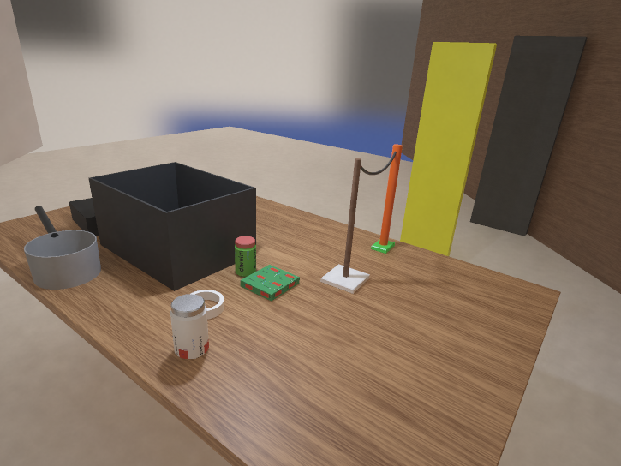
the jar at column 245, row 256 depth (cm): 110.5
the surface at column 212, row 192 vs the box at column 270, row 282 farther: surface at column 212, row 192
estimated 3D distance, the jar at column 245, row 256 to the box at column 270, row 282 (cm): 10.2
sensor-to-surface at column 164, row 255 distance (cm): 102.8
